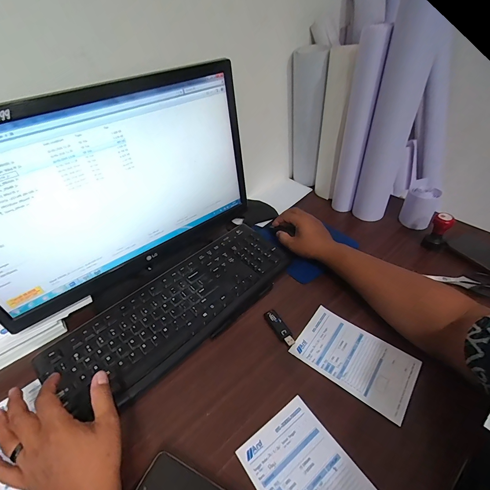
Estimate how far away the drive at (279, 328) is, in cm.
46.0
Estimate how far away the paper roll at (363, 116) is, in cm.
60.3
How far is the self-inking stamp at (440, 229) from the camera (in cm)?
56.5
